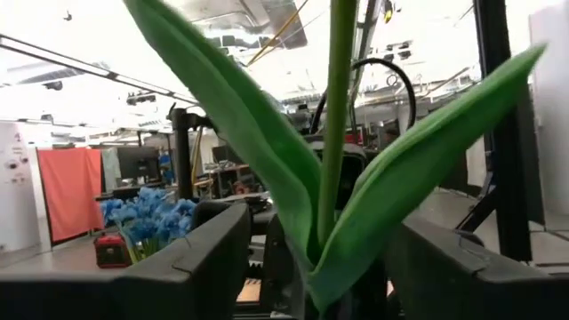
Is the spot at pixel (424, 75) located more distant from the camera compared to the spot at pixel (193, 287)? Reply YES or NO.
YES

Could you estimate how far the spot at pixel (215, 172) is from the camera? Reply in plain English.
The estimated depth of the spot at pixel (215, 172) from the camera is 4.5 metres.

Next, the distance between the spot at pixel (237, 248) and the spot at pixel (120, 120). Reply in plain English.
The straight-line distance between the spot at pixel (237, 248) and the spot at pixel (120, 120) is 5.5 metres.

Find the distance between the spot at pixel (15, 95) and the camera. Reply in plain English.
Seen from the camera, the spot at pixel (15, 95) lies at a depth of 4.3 metres.

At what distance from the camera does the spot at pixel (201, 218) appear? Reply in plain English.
The spot at pixel (201, 218) is at a depth of 0.2 metres.

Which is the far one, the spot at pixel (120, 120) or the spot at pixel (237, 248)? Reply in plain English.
When the spot at pixel (120, 120) and the spot at pixel (237, 248) are compared by camera distance, the farther is the spot at pixel (120, 120).

